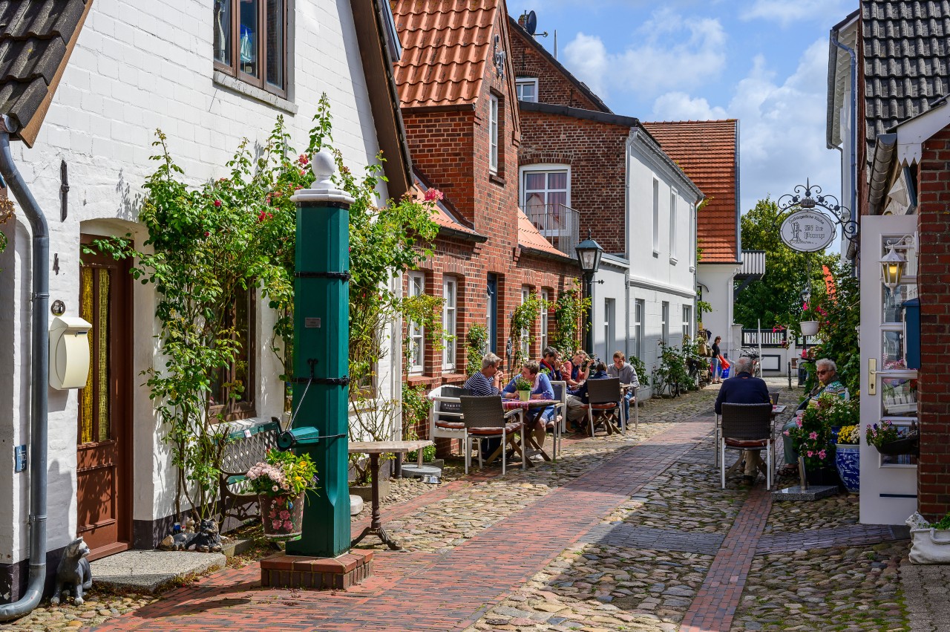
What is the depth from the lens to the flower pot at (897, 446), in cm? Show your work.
Edge pixels: (876, 447), (918, 444)
Actual span across the view ≈ 34.6 cm
Span in pixels = √((918 − 876)² + (447 − 444)²) = 42 px
Focal length ≈ 1040 px
Distance from the camera = focal length × actual span ÷ span in pixels = 1040 × 34.6 ÷ 42 = 856.8 cm
